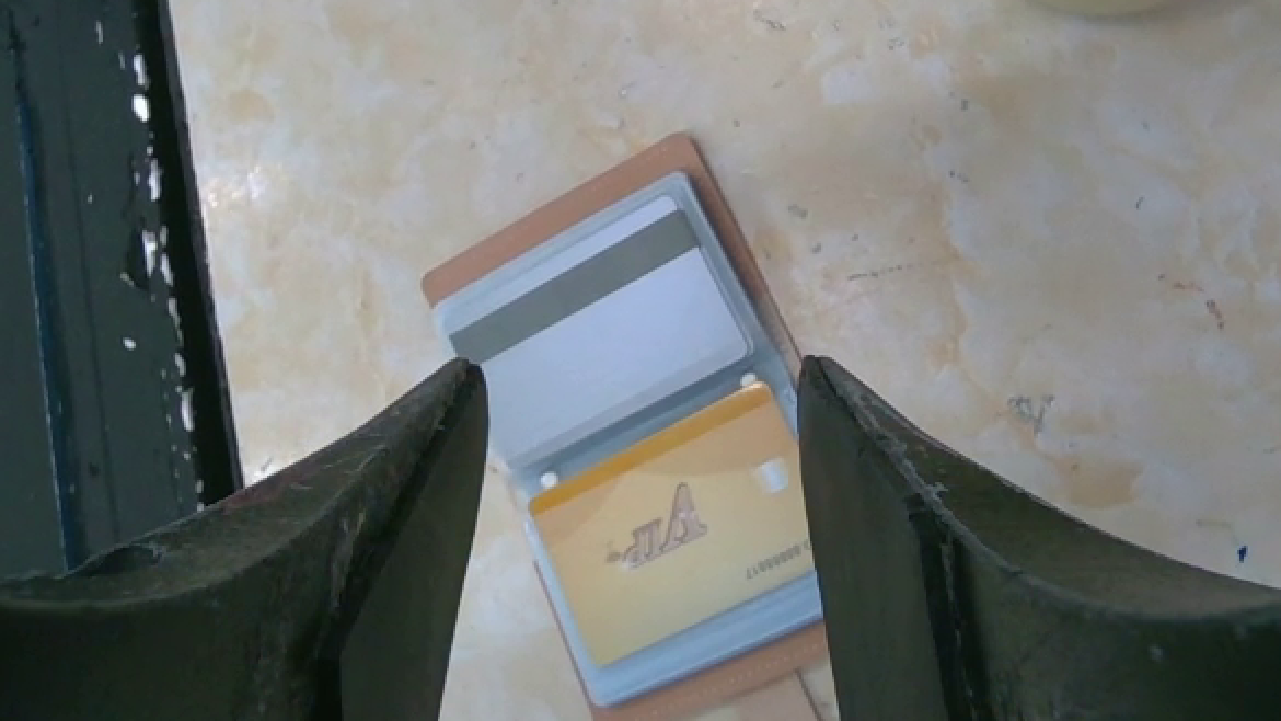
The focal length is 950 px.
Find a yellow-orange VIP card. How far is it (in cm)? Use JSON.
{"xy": [675, 522], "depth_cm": 27.7}
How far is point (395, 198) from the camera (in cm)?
33.6
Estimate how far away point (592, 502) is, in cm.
28.6
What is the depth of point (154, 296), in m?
0.363
